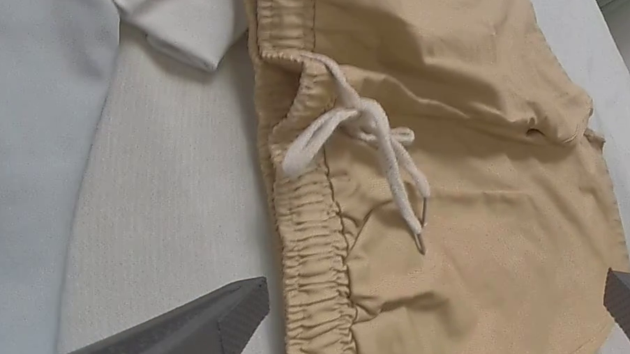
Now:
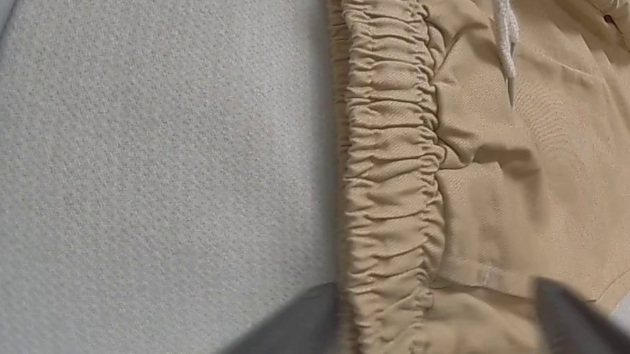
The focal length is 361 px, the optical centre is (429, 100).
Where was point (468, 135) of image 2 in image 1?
[373, 297]
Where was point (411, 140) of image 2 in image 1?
[329, 309]
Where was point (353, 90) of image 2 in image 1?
[286, 282]
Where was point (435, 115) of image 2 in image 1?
[347, 287]
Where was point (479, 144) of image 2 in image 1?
[383, 301]
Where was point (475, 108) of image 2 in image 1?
[383, 270]
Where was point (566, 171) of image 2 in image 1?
[492, 282]
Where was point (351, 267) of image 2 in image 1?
out of view
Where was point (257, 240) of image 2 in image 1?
out of view
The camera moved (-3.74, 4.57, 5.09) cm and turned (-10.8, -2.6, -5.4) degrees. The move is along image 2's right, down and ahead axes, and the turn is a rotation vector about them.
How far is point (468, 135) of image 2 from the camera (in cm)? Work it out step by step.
In image 1: (373, 297)
Lens distortion: too large to triangulate
Depth ≈ 11.8 cm
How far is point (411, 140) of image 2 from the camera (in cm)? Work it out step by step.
In image 1: (329, 309)
Lens distortion: too large to triangulate
Depth ≈ 10.6 cm
